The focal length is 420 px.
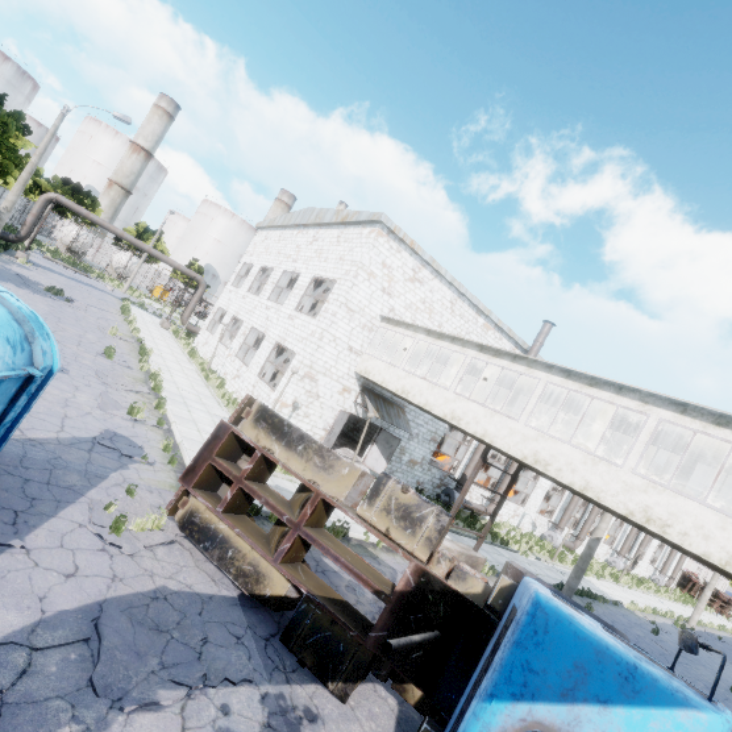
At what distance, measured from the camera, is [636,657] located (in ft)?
12.6

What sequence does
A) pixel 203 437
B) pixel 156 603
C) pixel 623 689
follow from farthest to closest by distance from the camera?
pixel 203 437 → pixel 156 603 → pixel 623 689

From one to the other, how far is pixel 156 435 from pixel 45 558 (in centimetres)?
665

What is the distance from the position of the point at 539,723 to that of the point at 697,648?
1.72 m

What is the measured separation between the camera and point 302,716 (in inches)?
221

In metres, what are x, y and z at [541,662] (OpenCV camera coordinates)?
(1.66, 2.80, 3.94)

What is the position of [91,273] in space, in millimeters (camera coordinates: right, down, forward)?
(-29713, -10061, 46084)

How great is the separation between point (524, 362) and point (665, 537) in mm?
6141

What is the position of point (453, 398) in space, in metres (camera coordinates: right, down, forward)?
(3.19, 1.17, 15.26)

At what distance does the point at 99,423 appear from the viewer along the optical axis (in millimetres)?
11057

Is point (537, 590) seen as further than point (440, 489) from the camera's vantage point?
No

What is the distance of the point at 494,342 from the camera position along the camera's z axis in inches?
996

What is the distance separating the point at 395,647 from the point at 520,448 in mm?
9061

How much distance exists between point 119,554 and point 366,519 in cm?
397

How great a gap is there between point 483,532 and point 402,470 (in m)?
8.99

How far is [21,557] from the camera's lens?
5.72m

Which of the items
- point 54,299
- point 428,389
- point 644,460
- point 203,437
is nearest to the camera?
point 203,437

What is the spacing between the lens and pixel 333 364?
65.5 ft

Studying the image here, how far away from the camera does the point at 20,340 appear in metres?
6.28

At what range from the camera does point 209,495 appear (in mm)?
8260

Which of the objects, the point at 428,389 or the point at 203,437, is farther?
the point at 428,389

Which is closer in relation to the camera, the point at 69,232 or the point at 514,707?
the point at 514,707

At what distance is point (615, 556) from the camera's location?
4270 centimetres
